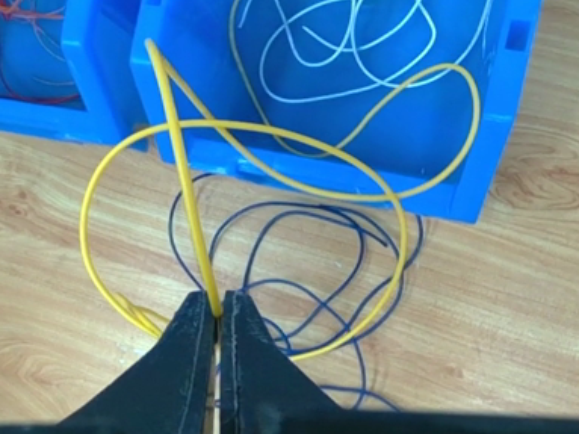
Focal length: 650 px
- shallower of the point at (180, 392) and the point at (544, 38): the point at (180, 392)
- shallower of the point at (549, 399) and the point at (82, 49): the point at (82, 49)
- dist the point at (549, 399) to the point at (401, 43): 7.8in
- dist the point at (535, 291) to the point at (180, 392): 11.6in
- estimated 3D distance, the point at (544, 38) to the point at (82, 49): 9.1in
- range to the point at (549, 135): 13.6in
